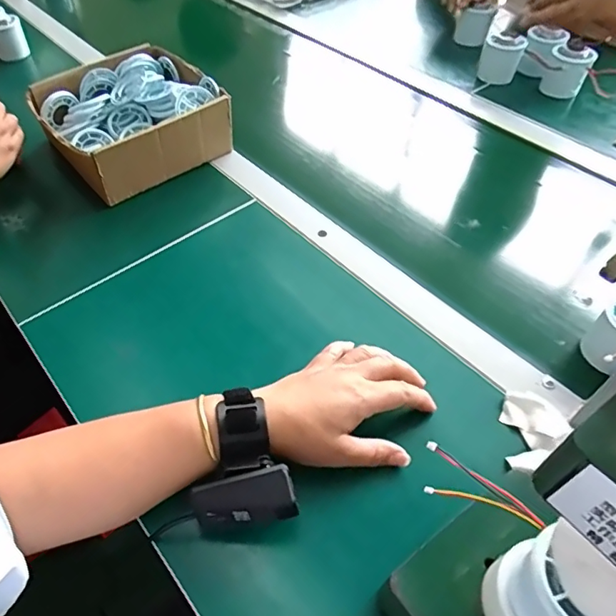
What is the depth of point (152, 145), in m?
0.588
